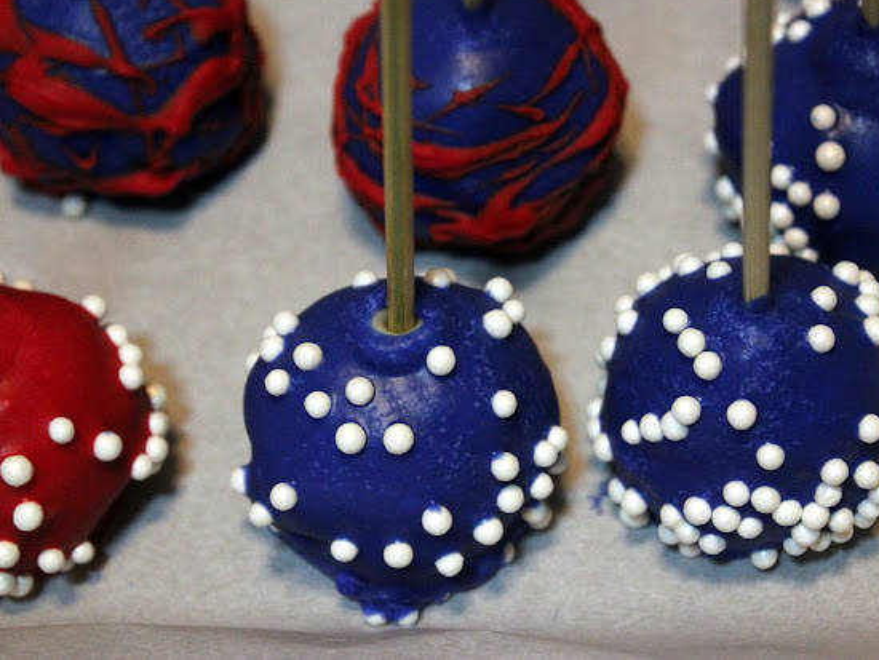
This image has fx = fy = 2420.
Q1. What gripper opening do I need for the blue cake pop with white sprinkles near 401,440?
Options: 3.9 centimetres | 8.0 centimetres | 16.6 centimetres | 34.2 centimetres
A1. 3.9 centimetres

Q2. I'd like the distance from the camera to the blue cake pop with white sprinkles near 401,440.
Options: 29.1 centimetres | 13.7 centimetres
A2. 29.1 centimetres

